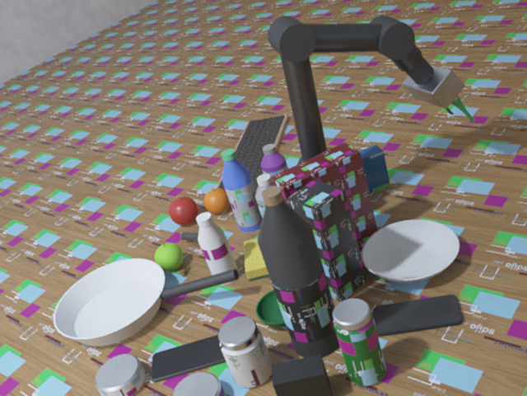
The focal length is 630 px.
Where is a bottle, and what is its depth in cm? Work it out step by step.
Position in the image: (297, 276)
Edge pixels: (271, 280), (322, 263)
Apparent size = √((322 − 271)² + (280 − 263)²) = 54 px
Real size ≈ 8.4 cm
Depth = focal length × real size / apparent size = 630 × 8.4 / 54 = 98.0 cm
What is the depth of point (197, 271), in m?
1.36
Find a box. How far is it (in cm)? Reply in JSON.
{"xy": [332, 235], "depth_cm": 108.5}
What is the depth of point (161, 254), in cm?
135.4
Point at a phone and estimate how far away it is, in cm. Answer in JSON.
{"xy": [186, 359], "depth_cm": 112.5}
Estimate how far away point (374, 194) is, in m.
1.42
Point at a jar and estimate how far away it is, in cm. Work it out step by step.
Position in the image: (245, 351)
Edge pixels: (232, 318), (258, 384)
Apparent size = √((258 − 232)² + (384 − 318)²) = 71 px
Real size ≈ 11.5 cm
Depth = focal length × real size / apparent size = 630 × 11.5 / 71 = 102.0 cm
